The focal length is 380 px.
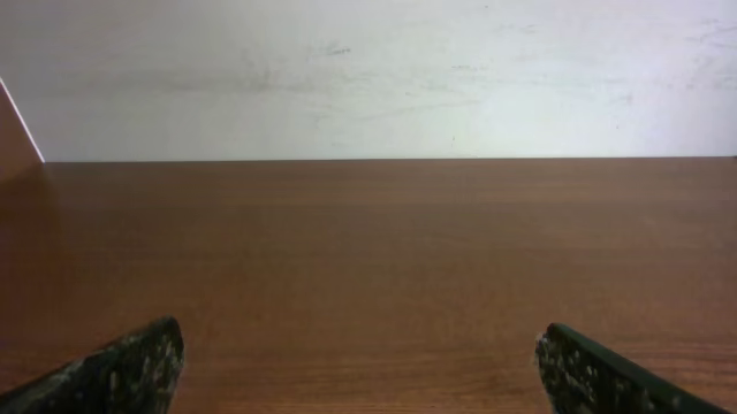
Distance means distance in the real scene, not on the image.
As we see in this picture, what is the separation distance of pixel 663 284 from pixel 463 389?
0.796 feet

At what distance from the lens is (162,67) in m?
0.56

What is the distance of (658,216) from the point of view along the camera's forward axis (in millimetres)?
467

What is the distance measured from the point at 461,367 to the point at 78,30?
2.183 ft

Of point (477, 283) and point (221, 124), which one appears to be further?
point (221, 124)

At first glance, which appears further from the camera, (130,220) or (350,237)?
(130,220)

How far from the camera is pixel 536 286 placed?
1.177 feet

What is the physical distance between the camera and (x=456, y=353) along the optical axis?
294 mm

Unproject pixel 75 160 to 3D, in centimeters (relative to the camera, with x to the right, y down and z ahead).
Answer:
(-50.2, -8.1, 63.2)

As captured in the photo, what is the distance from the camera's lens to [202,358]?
0.29m

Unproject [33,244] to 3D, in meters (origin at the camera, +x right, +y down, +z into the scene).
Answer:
(-0.386, 0.042, 0.426)

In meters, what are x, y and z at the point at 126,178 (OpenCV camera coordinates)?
(-0.378, -0.045, 0.577)

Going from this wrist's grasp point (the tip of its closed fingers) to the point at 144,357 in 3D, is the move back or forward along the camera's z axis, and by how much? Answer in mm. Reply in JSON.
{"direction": "back", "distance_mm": 18}

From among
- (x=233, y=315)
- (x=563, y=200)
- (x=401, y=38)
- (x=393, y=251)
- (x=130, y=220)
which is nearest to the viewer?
(x=233, y=315)

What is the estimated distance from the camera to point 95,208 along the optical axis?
496mm

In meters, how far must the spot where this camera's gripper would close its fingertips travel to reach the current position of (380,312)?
0.24

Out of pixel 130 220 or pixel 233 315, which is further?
pixel 130 220

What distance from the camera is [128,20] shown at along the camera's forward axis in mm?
525

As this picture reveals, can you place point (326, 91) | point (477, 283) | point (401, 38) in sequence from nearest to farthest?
1. point (477, 283)
2. point (401, 38)
3. point (326, 91)

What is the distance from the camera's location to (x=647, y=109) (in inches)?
23.14

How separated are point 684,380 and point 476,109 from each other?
429mm

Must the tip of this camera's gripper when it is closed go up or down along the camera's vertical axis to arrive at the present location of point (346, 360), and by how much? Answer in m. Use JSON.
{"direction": "down", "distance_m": 0.085}

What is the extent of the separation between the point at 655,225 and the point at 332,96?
0.47 metres

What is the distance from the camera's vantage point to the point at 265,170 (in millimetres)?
594

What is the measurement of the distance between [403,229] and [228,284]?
0.663 feet

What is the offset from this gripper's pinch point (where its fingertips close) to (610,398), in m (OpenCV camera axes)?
(0.047, 0.003, -0.024)

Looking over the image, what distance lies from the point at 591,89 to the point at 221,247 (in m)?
0.58
